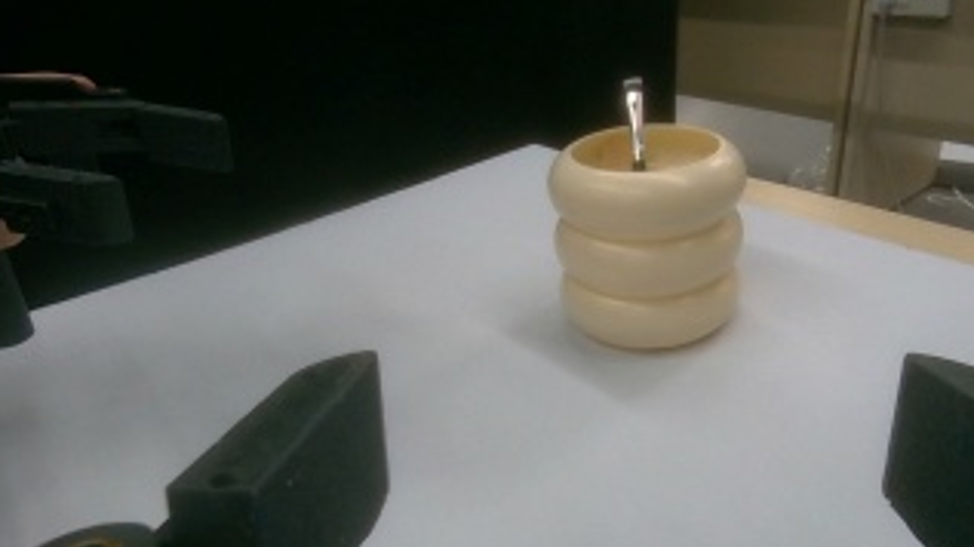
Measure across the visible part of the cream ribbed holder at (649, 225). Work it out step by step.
True size ≈ 9.8 cm
Edge pixels: (556, 249), (742, 225)
Size in pixels = √((742 - 556)² + (249 - 225)²) = 188 px
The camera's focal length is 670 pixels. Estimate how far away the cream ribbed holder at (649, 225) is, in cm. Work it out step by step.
Depth = focal length · true size / size in pixels = 670 · 9.8 / 188 = 34.9 cm
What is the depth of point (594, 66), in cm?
127.1
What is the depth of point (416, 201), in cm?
58.5
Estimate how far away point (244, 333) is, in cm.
42.0
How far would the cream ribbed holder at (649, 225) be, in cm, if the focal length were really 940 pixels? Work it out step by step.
Depth = focal length · true size / size in pixels = 940 · 9.8 / 188 = 49.0 cm
